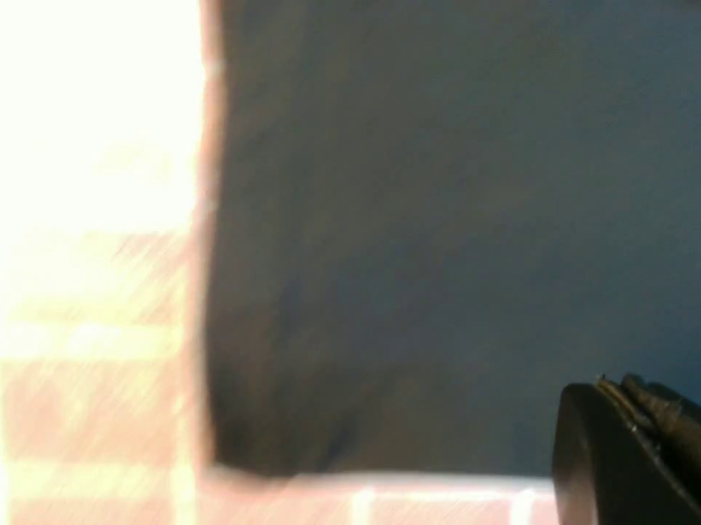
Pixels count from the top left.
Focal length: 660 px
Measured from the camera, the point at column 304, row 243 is 17.3 cm away.
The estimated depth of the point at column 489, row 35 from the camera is 17.6 cm.
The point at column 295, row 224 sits 17.2 cm from the camera.
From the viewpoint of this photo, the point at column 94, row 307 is 16.6 cm away.
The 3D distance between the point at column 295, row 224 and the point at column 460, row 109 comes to 5.4 cm.
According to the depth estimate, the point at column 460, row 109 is 17.8 cm from the camera.
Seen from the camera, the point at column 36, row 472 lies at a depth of 17.0 cm.
